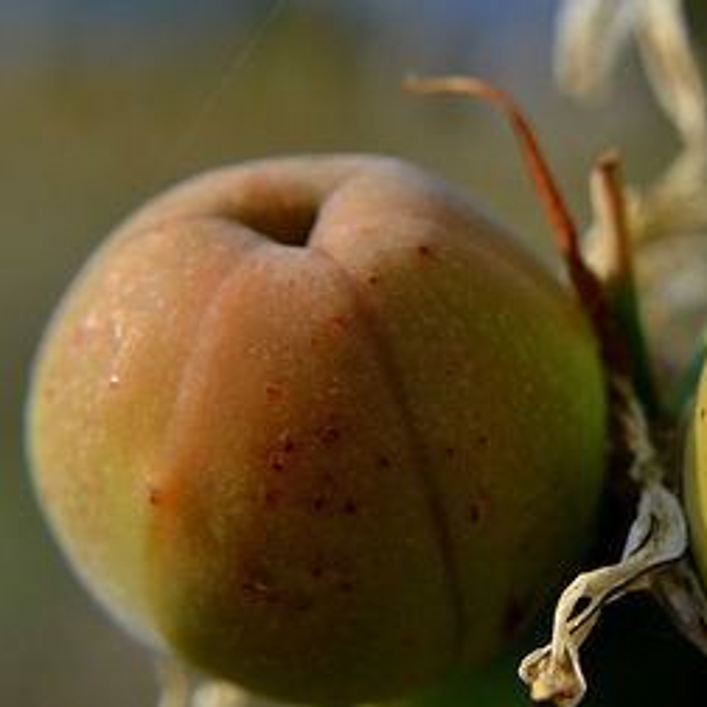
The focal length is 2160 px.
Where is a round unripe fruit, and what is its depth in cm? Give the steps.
Location: (318, 430)
Edges: (37, 363), (598, 497)
Apparent size = sqrt((598 - 37)^2 + (497 - 363)^2) = 577 px
Real size ≈ 1.2 cm
Depth = focal length * real size / apparent size = 2160 * 1.2 / 577 = 4.5 cm
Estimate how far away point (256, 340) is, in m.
0.043
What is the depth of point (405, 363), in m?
0.044
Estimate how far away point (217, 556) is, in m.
0.044
